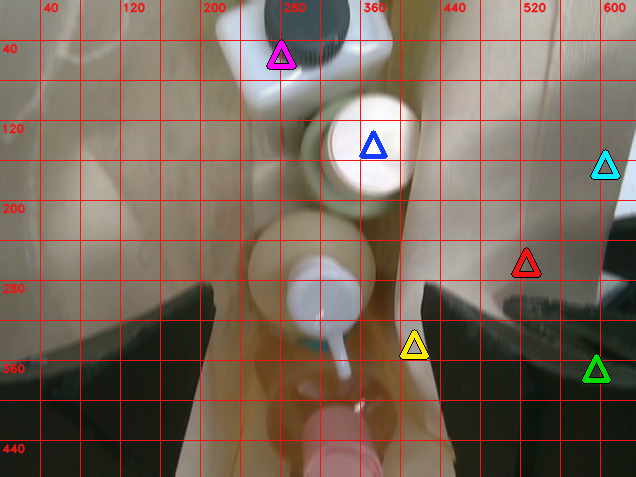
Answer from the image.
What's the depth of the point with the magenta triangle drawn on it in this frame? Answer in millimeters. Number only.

164

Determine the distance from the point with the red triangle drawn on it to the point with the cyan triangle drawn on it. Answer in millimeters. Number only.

48

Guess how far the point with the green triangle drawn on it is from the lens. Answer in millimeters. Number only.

71

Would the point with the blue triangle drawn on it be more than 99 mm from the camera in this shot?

Yes.

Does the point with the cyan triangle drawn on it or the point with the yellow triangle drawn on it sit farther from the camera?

point with the yellow triangle drawn on it

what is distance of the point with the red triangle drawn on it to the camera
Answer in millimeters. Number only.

167

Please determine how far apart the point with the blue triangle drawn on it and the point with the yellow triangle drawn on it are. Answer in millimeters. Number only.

96

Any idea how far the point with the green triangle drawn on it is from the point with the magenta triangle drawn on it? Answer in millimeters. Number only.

154

